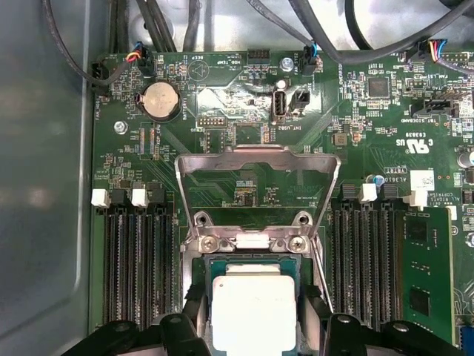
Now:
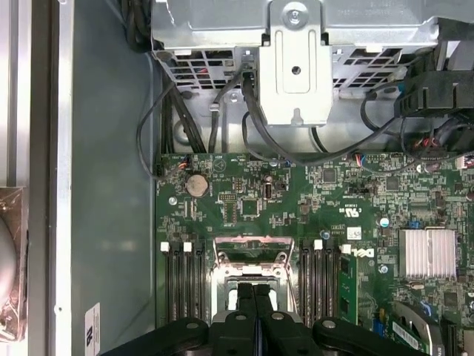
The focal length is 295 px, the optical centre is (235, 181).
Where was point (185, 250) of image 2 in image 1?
[135, 203]
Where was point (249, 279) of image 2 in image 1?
[247, 257]
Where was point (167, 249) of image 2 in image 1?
[103, 202]
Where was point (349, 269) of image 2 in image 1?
[429, 233]
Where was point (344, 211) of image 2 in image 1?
[405, 143]
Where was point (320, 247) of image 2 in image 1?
[373, 196]
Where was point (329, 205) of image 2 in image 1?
[380, 133]
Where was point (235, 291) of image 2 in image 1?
[223, 279]
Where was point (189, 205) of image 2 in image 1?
[147, 135]
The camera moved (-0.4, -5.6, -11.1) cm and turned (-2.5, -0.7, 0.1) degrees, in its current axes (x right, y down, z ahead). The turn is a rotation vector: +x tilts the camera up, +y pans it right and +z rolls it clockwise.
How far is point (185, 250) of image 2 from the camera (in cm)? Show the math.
In image 1: (135, 203)
Lens distortion: small
With the camera's turn undone = (135, 203) rotated by (2.5, 0.7, -0.1) degrees = (139, 190)
Parallax in y = 190 - 250 = -60 px
Pixels from centre = 190 - 181 = 9 px
Depth = (focal length * move down - pixels from centre * move ahead) / parallax = (295 * (-5.6) - 9 * (-11.1)) / (-60) = (-1652 - (-99.9)) / (-60) = -1552.1 / (-60) = 25.9 cm
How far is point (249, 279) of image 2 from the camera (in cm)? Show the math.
In image 1: (247, 257)
Lens distortion: small
With the camera's turn undone = (247, 257) rotated by (2.5, 0.7, -0.1) degrees = (251, 243)
Parallax in y = 243 - 279 = -36 px
Pixels from centre = 243 - 181 = 62 px
Depth = (focal length * move down - pixels from centre * move ahead) / parallax = (295 * (-5.6) - 62 * (-11.1)) / (-36) = (-1652 - (-688.2)) / (-36) = -963.8 / (-36) = 26.8 cm
